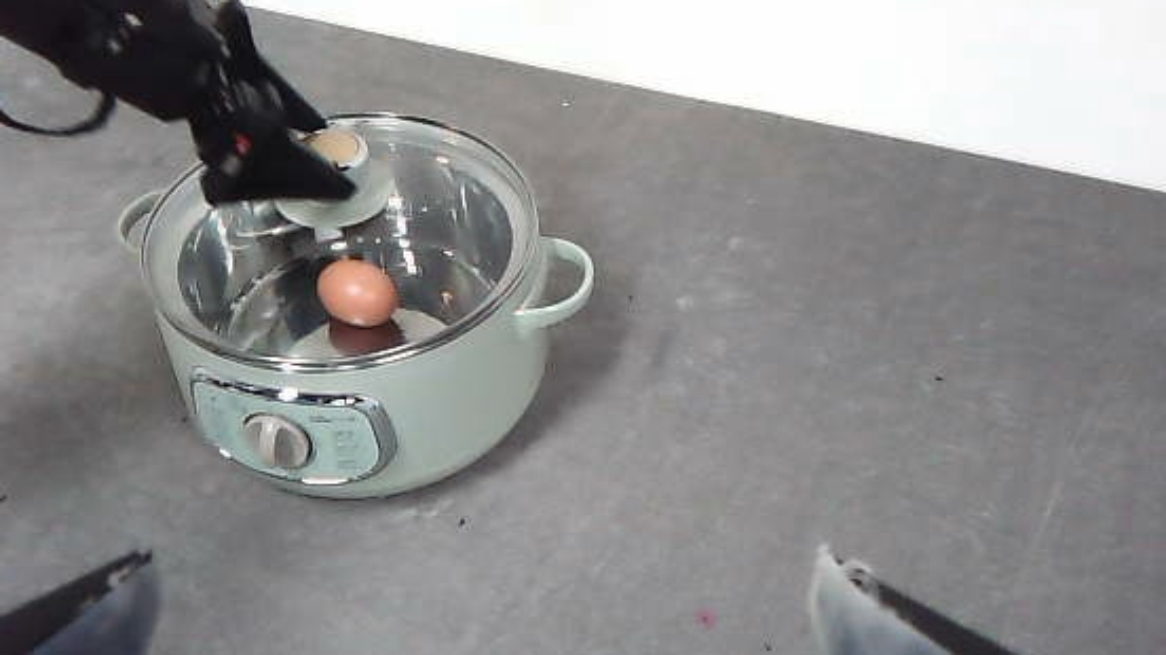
Is a finger opening of 2 cm wide enough for the egg located at x=355, y=290?
Options: Yes | No
No

To get the pot located at x=332, y=408 to the lid located at x=440, y=212, which way does it have to go in the frame: down or up?
Options: up | down
up

Determine whether the egg located at x=355, y=290 must move left or right to become horizontally centred in the image.
Options: right | left
right

Given the egg located at x=355, y=290, is the knob located at x=281, y=440 down or up from it in the picture?
Options: down | up
down

